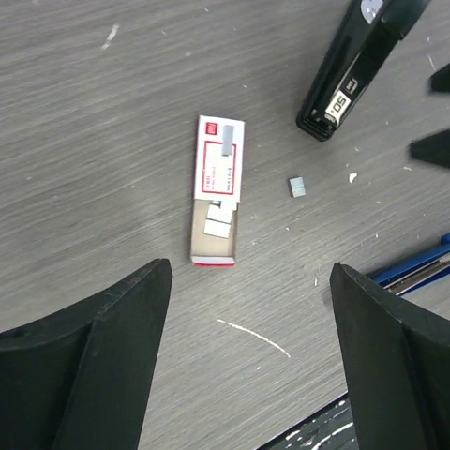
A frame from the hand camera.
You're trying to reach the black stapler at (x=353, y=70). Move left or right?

Right.

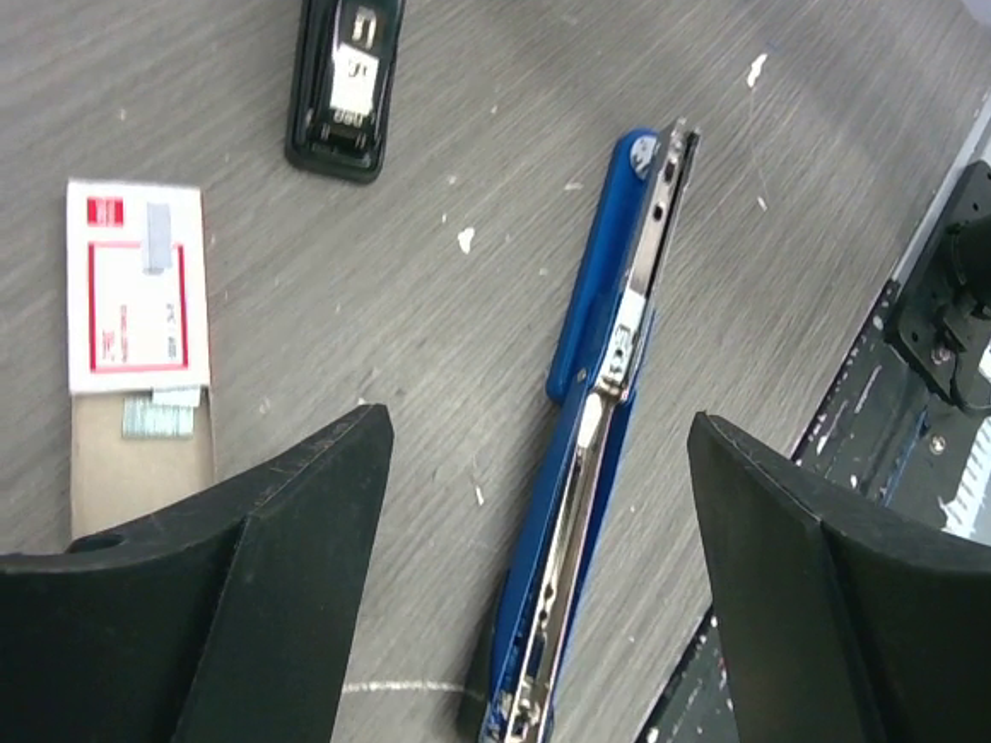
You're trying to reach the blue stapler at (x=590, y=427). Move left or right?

Right.

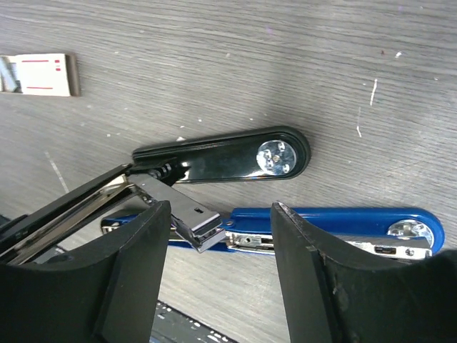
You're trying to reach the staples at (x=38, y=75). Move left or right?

Left.

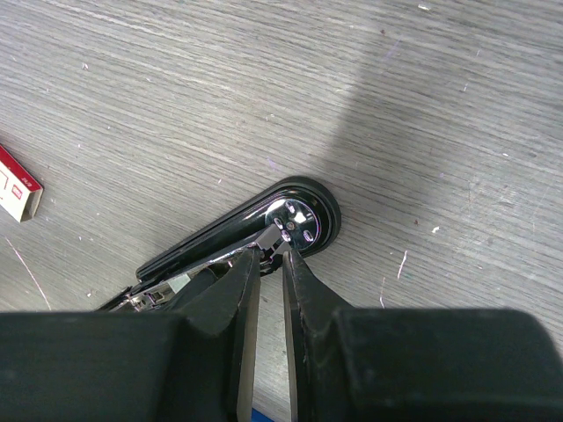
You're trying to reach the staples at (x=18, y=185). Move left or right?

Left.

